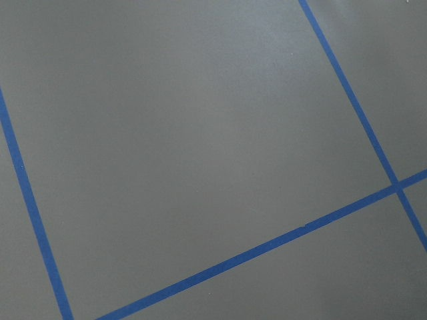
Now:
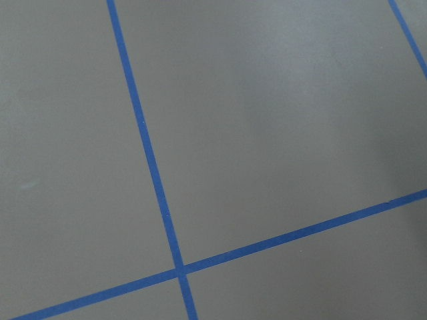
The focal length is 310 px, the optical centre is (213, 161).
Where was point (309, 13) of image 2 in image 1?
[209, 22]
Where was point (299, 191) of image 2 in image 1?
[206, 226]
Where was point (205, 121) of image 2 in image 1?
[94, 158]
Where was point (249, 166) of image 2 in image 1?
[147, 204]
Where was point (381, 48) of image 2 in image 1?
[290, 54]
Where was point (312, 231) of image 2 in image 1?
[222, 269]
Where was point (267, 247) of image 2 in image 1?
[172, 294]
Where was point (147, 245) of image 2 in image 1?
[32, 309]
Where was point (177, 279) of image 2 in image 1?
out of view
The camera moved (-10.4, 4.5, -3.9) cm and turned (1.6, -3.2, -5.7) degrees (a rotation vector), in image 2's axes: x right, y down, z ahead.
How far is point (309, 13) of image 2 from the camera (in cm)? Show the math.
Same point in image 1: (209, 22)
Lens distortion: small
Without the rotation = (209, 22) rotated by (-1.6, 3.2, 5.7) degrees = (240, 33)
Parallax in x = 240 - 309 = -69 px
Pixels from centre = 240 - 213 = 27 px
Depth = (focal length * move right - pixels from centre * move ahead) / parallax = (310 * (-10.4) - 27 * (-3.9)) / (-69) = (-3224 - (-105.3)) / (-69) = -3118.7 / (-69) = 45.2 cm
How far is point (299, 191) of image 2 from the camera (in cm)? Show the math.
Same point in image 1: (206, 226)
Lens distortion: small
Without the rotation = (206, 226) rotated by (-1.6, 3.2, 5.7) degrees = (216, 235)
Parallax in x = 216 - 299 = -83 px
Pixels from centre = 216 - 213 = 3 px
Depth = (focal length * move right - pixels from centre * move ahead) / parallax = (310 * (-10.4) - 3 * (-3.9)) / (-83) = (-3224 - (-11.7)) / (-83) = -3212.3 / (-83) = 38.7 cm
